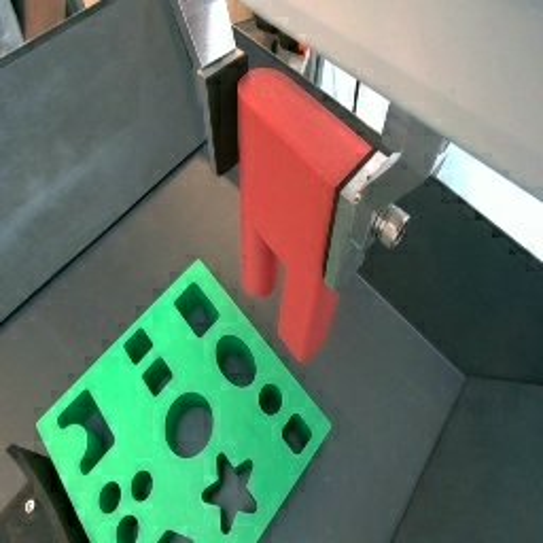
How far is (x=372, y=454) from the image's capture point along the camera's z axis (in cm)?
39.6

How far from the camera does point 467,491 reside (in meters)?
0.345

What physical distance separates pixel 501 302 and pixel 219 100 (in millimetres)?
366

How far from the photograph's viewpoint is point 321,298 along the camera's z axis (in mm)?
154

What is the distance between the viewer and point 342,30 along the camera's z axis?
76 mm

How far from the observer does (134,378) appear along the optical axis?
0.376 metres

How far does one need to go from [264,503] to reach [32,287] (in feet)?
1.261

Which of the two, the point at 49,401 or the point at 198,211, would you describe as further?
the point at 198,211

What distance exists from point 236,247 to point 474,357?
34.0 cm

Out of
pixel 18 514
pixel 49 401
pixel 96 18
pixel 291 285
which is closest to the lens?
pixel 291 285

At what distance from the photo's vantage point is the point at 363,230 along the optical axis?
0.368 ft

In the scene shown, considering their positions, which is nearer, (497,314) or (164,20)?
(497,314)

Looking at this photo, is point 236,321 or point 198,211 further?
point 198,211

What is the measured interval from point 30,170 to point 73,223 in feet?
0.241

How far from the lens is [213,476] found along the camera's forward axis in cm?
33.9

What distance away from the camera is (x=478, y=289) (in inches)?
14.79

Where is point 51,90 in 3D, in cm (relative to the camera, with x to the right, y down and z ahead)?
(-30.3, -19.4, 46.6)

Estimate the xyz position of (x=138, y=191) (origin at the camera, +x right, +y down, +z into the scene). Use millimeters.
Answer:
(-203, -96, 531)

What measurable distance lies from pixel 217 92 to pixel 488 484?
0.389 metres

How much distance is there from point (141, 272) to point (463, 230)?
0.423 m

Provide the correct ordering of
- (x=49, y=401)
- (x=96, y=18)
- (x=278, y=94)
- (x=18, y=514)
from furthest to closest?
(x=96, y=18), (x=49, y=401), (x=18, y=514), (x=278, y=94)

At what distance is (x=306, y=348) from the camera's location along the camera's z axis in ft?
0.598

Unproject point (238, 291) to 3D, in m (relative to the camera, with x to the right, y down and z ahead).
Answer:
(-0.038, 0.022, 0.478)
